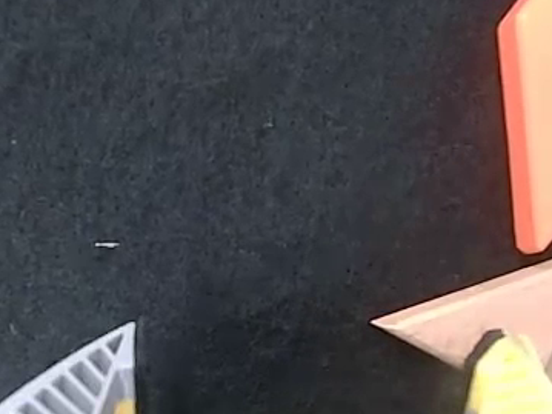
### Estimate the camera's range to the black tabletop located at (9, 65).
0.137 m

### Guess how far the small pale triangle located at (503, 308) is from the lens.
0.151 m

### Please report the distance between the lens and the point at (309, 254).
0.147 m

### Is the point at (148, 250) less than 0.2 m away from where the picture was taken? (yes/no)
yes

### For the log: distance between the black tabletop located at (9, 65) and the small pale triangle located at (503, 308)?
0.112 m

